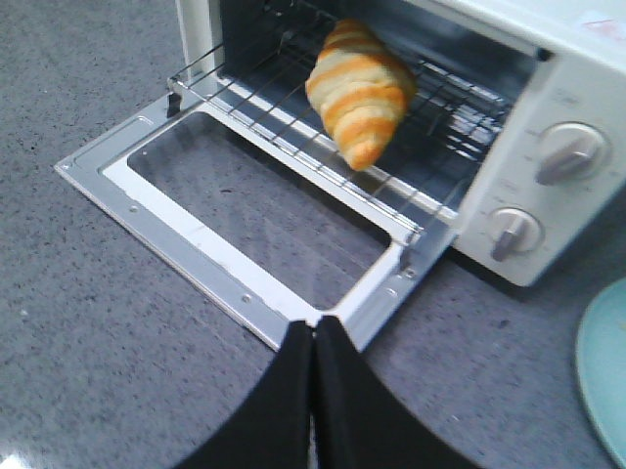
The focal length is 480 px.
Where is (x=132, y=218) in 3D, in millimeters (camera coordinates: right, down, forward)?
(-139, -4, 363)

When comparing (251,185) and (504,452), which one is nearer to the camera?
(504,452)

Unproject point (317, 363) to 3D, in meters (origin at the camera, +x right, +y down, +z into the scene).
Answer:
(0.000, 0.026, 0.091)

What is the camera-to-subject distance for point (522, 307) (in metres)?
0.38

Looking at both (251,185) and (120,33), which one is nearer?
(251,185)

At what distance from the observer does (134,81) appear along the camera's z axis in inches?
20.31

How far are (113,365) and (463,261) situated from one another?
27.8cm

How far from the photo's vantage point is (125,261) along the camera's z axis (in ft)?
1.24

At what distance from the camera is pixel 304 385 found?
0.08 m

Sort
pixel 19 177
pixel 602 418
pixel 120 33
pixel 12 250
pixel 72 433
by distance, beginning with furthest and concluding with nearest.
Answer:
1. pixel 120 33
2. pixel 19 177
3. pixel 12 250
4. pixel 602 418
5. pixel 72 433

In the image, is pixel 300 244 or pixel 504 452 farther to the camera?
pixel 300 244

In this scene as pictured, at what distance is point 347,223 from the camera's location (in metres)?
0.42

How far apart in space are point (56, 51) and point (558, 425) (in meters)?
0.60

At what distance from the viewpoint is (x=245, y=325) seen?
0.32 meters

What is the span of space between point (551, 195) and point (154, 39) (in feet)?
1.55

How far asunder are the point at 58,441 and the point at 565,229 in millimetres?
341

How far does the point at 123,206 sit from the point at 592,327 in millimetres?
362

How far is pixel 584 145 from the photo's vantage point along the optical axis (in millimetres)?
255

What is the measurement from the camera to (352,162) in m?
0.35

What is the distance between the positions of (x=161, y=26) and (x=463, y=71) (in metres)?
0.36

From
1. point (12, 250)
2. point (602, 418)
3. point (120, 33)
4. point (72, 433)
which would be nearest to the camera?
point (72, 433)

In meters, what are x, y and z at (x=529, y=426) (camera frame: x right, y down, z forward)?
(0.142, 0.135, 0.323)

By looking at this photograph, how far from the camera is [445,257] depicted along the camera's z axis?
40.3cm
